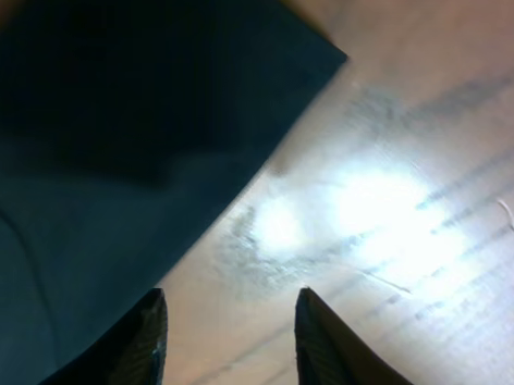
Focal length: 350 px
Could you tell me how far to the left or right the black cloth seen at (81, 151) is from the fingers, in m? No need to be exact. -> 0.05 m to the left to line up with the black cloth seen at (81, 151).
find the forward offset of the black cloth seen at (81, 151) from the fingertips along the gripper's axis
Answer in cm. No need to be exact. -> Still 4 cm.
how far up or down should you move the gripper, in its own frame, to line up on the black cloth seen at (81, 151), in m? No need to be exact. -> For the arm to point straight at the black cloth seen at (81, 151), its up/down shift in the gripper frame is 0.03 m up.
